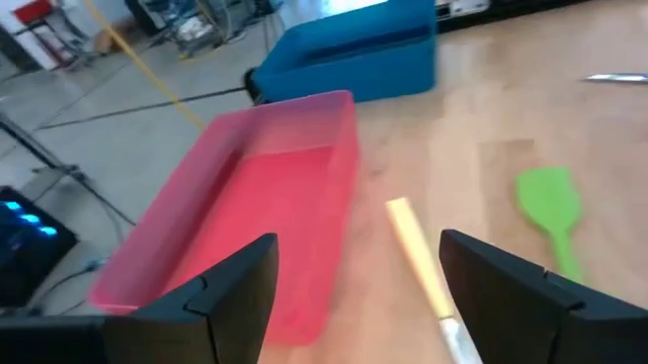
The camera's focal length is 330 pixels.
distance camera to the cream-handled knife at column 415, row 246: 0.257 meters
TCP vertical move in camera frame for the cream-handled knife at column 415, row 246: down
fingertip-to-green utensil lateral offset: right by 0.167 meters
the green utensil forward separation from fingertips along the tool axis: 0.146 meters
